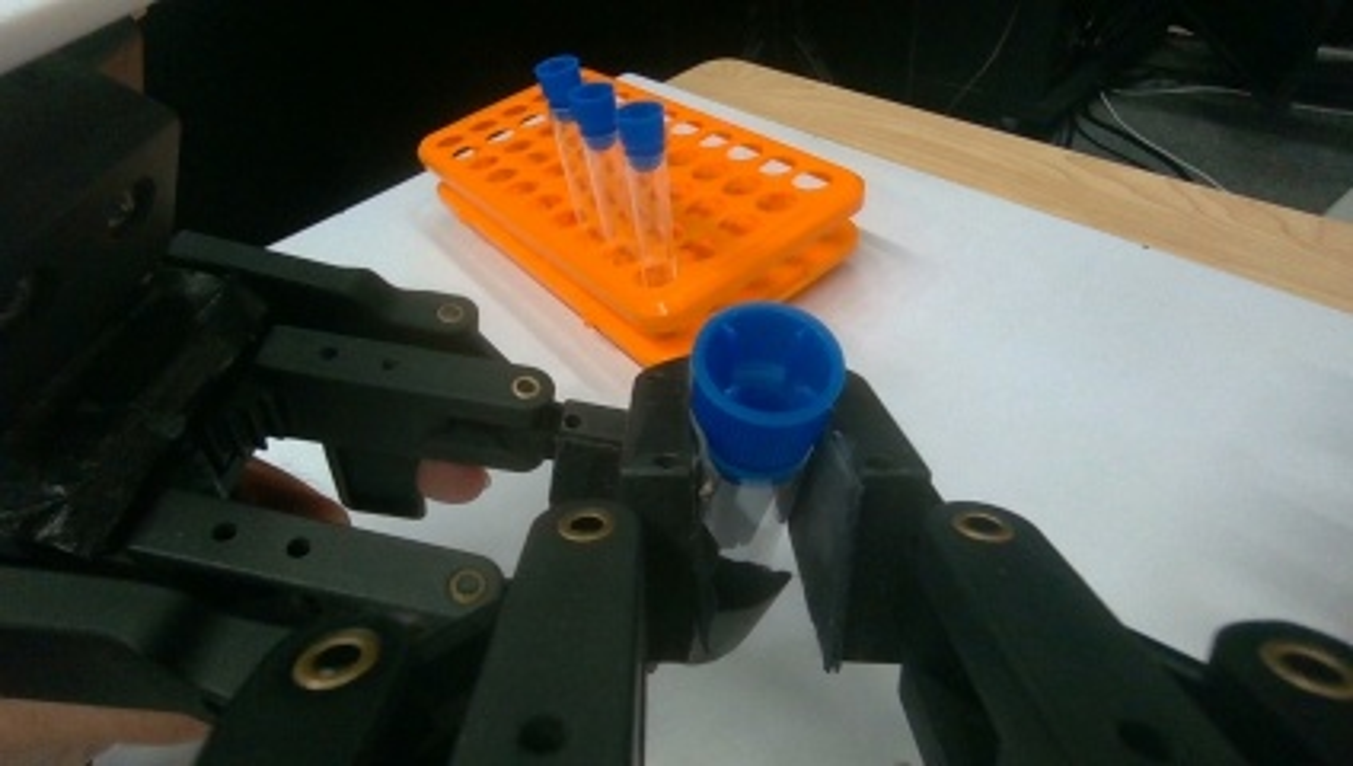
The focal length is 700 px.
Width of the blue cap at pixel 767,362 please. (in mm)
17
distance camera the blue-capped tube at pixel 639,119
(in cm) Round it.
23
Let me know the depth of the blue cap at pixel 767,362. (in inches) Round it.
3
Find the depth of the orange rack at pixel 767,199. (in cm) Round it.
31
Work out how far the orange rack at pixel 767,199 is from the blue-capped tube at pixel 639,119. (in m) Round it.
0.10
